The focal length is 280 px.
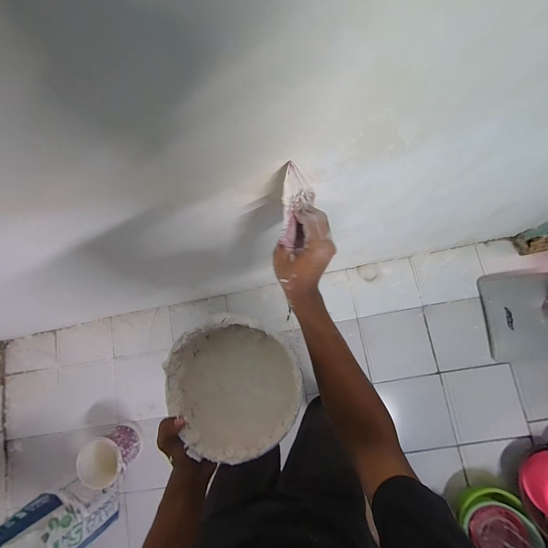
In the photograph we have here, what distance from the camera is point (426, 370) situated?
117.4 centimetres

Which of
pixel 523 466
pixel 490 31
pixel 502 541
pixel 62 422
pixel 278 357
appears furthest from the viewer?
pixel 62 422

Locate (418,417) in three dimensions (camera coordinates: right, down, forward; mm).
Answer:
(647, 642, 1237)

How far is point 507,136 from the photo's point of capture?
88.6cm

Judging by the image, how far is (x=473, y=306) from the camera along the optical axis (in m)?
1.196

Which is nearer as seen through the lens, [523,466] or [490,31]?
[490,31]

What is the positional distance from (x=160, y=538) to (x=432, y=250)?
4.271 feet

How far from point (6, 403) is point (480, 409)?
2052 mm

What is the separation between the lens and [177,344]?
1.307 ft

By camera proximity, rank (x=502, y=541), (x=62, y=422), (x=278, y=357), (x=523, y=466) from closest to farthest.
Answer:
1. (x=278, y=357)
2. (x=502, y=541)
3. (x=523, y=466)
4. (x=62, y=422)

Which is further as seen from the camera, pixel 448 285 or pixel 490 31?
pixel 448 285

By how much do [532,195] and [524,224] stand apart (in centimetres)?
13.6

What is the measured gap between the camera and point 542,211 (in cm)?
98.5

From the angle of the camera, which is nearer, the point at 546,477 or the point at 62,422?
the point at 546,477

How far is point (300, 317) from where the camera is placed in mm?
386

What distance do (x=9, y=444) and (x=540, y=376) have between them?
2277 millimetres

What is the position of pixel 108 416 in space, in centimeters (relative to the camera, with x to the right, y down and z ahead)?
(-77.7, 66.9, 130.0)

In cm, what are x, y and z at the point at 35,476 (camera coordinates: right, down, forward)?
(-104.8, 88.9, 121.4)

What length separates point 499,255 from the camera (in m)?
1.192

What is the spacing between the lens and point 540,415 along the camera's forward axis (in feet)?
3.669

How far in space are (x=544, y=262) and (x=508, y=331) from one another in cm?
33.9

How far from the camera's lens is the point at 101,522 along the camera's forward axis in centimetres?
107.8

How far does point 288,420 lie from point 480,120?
111.1 cm
